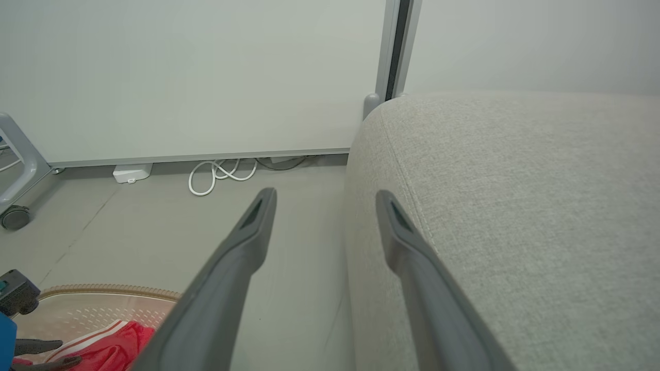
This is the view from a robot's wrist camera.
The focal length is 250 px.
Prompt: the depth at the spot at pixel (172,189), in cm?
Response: 71.9 centimetres

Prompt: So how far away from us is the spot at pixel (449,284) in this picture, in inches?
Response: 2.6 inches

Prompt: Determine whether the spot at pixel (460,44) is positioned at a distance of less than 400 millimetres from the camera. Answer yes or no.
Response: no

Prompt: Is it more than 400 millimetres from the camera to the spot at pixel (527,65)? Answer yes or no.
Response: yes

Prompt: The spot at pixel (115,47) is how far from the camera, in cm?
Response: 51.9 centimetres

